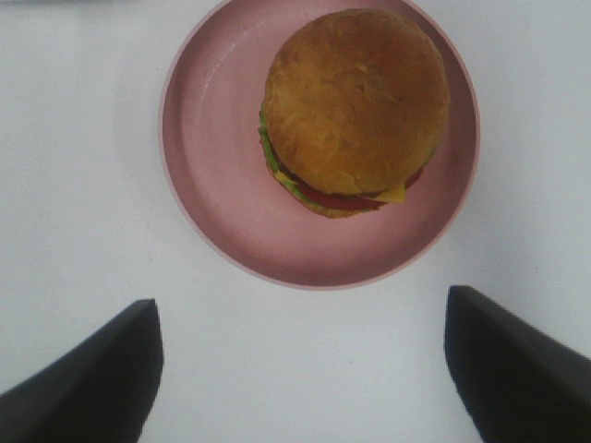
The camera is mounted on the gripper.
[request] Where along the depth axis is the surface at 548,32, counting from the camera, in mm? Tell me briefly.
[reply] Around 347 mm.
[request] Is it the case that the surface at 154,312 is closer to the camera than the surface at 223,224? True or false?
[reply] true
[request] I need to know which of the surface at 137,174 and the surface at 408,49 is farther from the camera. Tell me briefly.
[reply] That's the surface at 137,174.
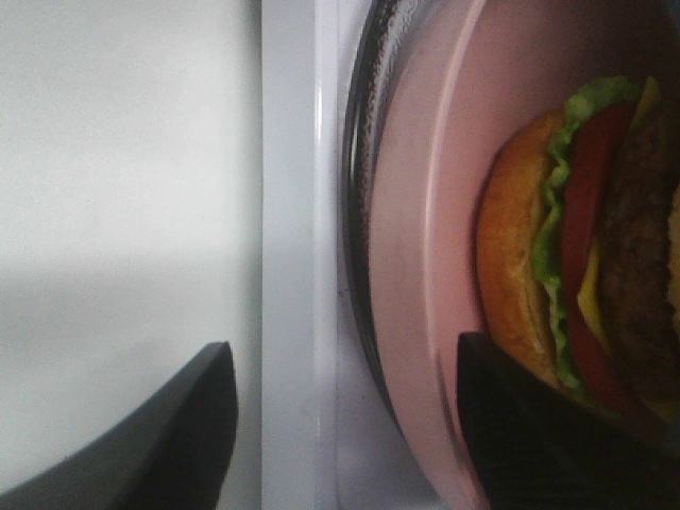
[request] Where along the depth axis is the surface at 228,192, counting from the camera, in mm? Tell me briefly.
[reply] Around 179 mm.
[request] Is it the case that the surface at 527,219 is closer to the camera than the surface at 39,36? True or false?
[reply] false
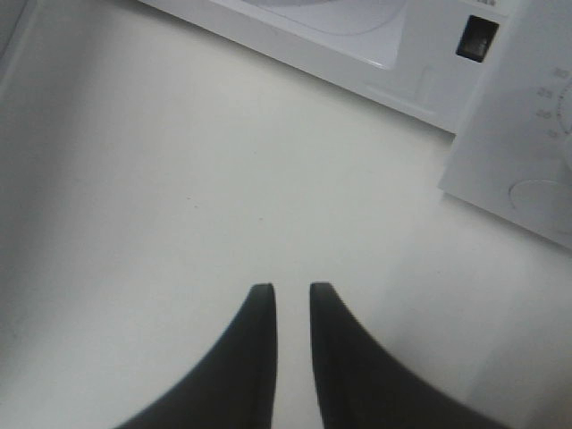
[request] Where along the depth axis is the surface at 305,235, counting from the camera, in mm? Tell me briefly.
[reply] Around 239 mm.
